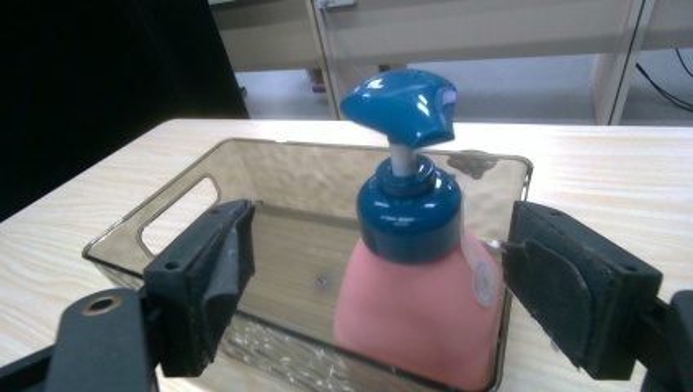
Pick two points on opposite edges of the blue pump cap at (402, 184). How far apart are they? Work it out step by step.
Actual size ≈ 6.1 cm
Edges: (397, 70), (406, 261)
Size in the image = √((406 - 397)² + (261 - 70)²) = 191 px
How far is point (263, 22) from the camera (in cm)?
171.7
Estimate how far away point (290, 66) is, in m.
1.82
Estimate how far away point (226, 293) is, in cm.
7.6
